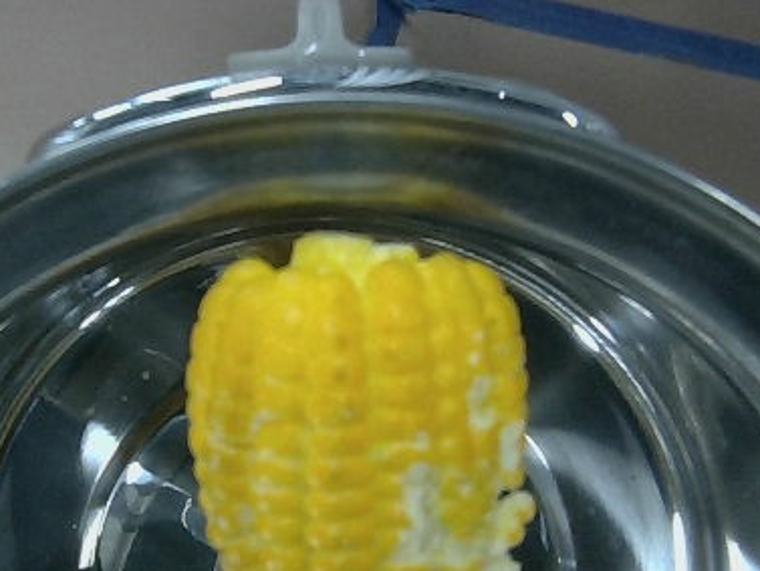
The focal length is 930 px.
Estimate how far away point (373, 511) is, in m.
0.119
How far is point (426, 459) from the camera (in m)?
0.119
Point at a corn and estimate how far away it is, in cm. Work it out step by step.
Position in the image: (359, 382)
Endpoints: (209, 521), (531, 501)
Apparent span = sqrt((531 - 209)**2 + (521 - 501)**2) = 323 px
Real span ~ 4.4 cm
Depth = focal length * real span / apparent span = 930 * 4.4 / 323 = 12.7 cm
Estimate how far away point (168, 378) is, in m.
0.242
